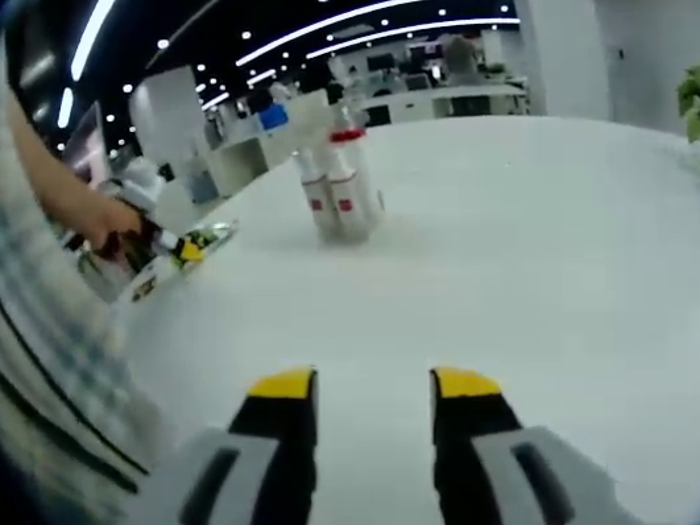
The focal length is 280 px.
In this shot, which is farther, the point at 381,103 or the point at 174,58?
the point at 174,58

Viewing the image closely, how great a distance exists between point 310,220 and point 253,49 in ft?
18.97

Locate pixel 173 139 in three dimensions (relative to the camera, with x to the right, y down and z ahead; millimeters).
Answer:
(-2947, -1939, 3504)

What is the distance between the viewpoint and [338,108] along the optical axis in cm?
29.0

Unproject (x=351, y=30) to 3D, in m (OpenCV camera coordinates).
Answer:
(-0.105, -4.928, 4.370)

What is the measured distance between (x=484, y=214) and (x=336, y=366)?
9.92 inches

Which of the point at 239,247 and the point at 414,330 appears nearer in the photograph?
the point at 414,330

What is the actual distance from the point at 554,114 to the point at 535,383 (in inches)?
104.79

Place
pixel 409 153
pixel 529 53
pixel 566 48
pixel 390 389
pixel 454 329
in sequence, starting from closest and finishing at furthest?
pixel 390 389 < pixel 454 329 < pixel 409 153 < pixel 566 48 < pixel 529 53

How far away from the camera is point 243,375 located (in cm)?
21.6

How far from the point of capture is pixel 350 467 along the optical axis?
0.444 ft

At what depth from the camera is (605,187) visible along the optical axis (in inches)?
10.98

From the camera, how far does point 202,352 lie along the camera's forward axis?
250 millimetres

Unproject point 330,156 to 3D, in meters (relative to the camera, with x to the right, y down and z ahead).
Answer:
(-0.025, -0.123, 0.304)

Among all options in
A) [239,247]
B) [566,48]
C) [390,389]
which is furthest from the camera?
[566,48]

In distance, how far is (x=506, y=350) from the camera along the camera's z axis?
16.8 cm

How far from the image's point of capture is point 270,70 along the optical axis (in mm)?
4555

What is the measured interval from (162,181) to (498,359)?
487 millimetres

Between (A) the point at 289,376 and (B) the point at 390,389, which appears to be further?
(B) the point at 390,389

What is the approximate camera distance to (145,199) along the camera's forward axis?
0.31 metres

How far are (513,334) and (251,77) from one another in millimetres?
6154

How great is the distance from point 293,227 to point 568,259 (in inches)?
14.93

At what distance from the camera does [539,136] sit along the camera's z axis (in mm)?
530
